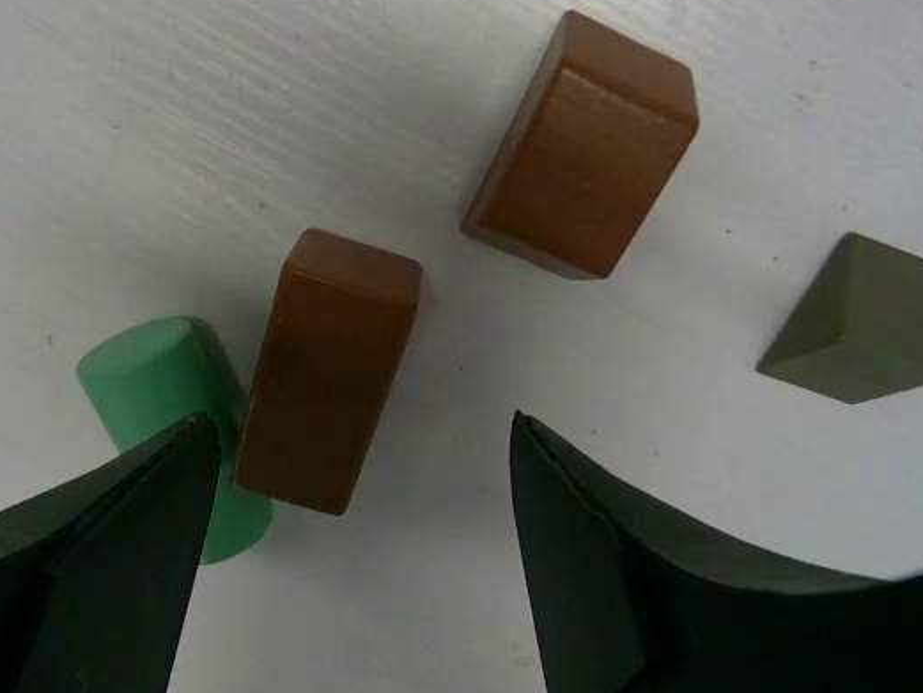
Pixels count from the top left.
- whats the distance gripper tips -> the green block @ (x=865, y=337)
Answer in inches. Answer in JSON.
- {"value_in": 4.4}
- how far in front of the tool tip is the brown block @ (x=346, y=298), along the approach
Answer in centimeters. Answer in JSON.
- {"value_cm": 1.8}
